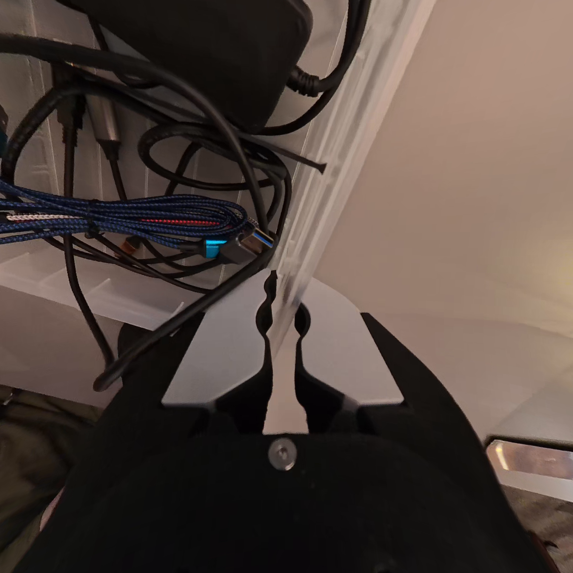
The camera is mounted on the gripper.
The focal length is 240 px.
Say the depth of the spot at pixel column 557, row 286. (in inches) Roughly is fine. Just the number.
8
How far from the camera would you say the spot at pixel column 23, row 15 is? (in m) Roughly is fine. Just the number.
0.14
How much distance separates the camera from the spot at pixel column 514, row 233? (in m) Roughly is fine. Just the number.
0.18
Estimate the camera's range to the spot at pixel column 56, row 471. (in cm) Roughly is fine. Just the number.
34
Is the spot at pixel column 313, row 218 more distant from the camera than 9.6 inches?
No.
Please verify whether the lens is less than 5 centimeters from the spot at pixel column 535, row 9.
No.
